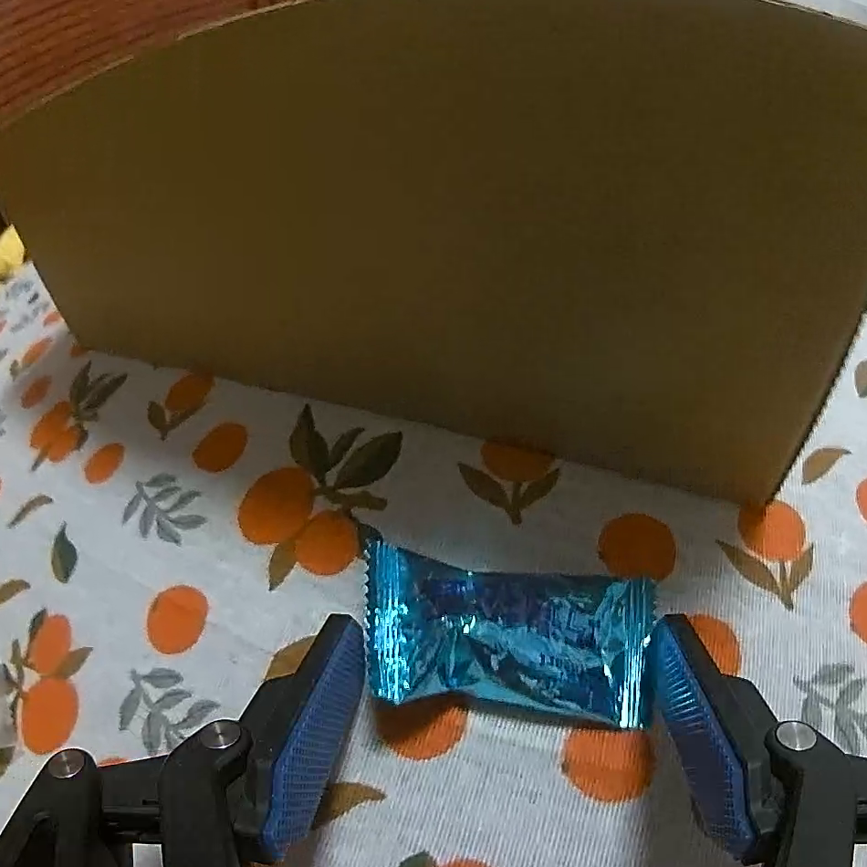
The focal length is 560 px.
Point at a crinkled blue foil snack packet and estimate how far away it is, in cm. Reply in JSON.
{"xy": [537, 642], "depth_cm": 11.6}
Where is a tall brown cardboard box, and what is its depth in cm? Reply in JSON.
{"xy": [568, 214], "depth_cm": 9.7}
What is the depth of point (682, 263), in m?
0.097
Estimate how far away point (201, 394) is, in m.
0.186
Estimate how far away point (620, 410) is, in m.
0.135
